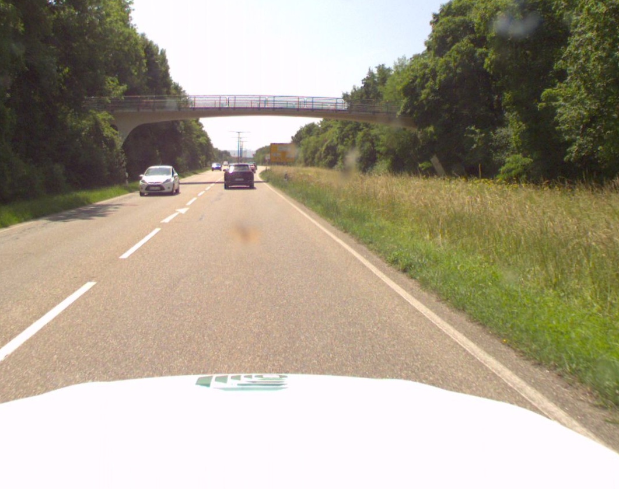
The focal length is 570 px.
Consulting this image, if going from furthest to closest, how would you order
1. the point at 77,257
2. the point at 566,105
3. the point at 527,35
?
the point at 527,35 → the point at 566,105 → the point at 77,257

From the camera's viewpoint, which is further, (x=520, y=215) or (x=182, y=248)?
(x=182, y=248)

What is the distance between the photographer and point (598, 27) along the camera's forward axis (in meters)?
23.3

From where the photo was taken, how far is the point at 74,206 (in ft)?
64.1

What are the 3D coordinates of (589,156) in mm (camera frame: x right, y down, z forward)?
(14260, -4678, 31323)

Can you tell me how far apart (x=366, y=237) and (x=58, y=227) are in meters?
7.85

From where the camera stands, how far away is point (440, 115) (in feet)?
139

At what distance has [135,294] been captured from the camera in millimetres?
6664

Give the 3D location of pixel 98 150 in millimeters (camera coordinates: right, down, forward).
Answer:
(-14284, -6093, 35966)

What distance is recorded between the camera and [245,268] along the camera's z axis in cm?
827

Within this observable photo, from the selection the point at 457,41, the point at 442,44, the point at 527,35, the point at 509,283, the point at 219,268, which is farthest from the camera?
the point at 442,44

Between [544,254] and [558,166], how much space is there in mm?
28961

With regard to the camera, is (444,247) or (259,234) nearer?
(444,247)

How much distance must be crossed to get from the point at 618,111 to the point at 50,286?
85.3 feet

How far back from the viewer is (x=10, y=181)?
20286 millimetres

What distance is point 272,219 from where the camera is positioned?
15280 millimetres

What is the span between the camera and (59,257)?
30.4 feet

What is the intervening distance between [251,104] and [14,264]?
38276 millimetres

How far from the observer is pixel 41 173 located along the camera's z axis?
2503cm

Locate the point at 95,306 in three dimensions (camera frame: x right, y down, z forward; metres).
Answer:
(-2.39, 0.68, 6.14)

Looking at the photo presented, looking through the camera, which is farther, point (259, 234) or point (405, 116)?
point (405, 116)

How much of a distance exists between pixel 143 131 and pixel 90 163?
28724 mm

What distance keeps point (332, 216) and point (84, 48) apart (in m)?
25.3
